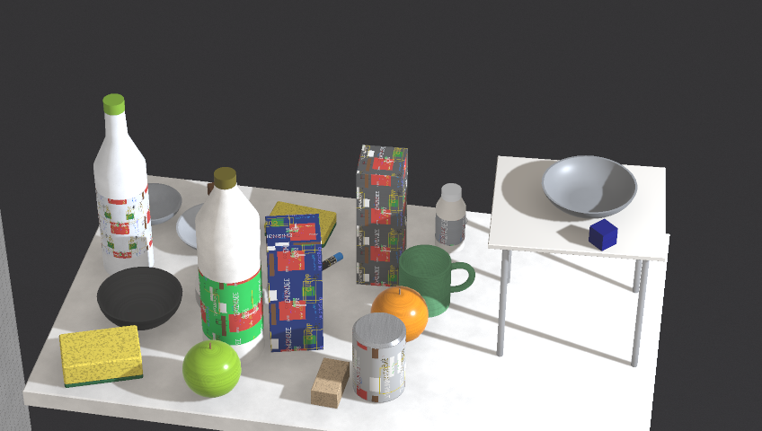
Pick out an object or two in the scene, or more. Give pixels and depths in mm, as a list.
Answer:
- bowl (589,186): 2840 mm
- box (330,382): 2803 mm

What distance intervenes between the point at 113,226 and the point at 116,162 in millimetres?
112

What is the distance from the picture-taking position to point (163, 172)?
14.302 feet

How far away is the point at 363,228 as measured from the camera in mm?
2945

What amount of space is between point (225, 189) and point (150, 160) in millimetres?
1712

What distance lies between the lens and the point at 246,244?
274.4 cm

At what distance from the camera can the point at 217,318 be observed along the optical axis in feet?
9.246

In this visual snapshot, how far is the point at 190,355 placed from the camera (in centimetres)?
278.9

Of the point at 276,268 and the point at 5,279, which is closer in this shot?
the point at 276,268

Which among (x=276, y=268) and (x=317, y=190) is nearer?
(x=276, y=268)

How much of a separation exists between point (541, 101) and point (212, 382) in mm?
1960

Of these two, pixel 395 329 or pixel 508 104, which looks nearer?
pixel 395 329

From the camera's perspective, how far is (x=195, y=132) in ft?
14.687

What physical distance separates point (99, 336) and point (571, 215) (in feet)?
2.255

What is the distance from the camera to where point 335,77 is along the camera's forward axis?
15.249ft

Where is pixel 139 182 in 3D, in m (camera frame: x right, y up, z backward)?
(-0.350, 0.048, -2.927)

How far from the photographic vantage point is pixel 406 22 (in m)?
4.832

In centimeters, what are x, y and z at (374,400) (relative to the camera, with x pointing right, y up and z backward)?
(-0.9, -25.8, -280.6)
